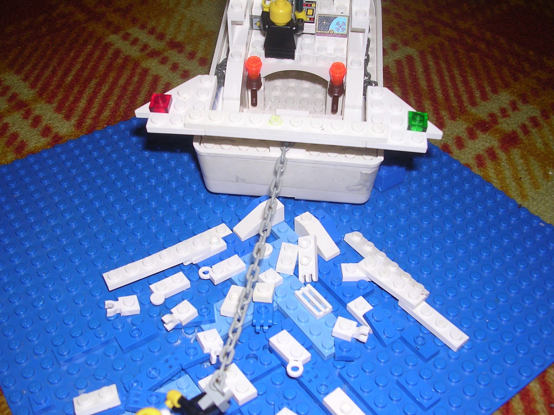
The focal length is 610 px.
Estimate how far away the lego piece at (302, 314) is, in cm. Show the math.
Opposite edges: (276, 287), (334, 351)
Real size ≈ 3.6 cm
Size in the image = √((334 - 276)² + (351 - 287)²) = 86 px
Distance from the camera = focal length × real size / size in the image = 610 × 3.6 / 86 = 25.5 cm
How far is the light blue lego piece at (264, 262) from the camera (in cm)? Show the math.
Opposite edges: (231, 281), (281, 240)
Real size ≈ 2.9 cm
Size in the image = √((281 - 231)² + (281 - 240)²) = 65 px
Distance from the camera = focal length × real size / size in the image = 610 × 2.9 / 65 = 27.2 cm
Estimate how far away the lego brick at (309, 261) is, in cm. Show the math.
Opposite edges: (306, 235), (308, 283)
Real size ≈ 2.1 cm
Size in the image = √((308 - 306)² + (283 - 235)²) = 48 px
Distance from the camera = focal length × real size / size in the image = 610 × 2.1 / 48 = 26.7 cm
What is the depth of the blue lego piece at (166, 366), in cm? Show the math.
Opposite edges: (127, 390), (200, 349)
Real size ≈ 3.2 cm
Size in the image = √((200 - 127)² + (390 - 349)²) = 84 px
Distance from the camera = focal length × real size / size in the image = 610 × 3.2 / 84 = 23.2 cm
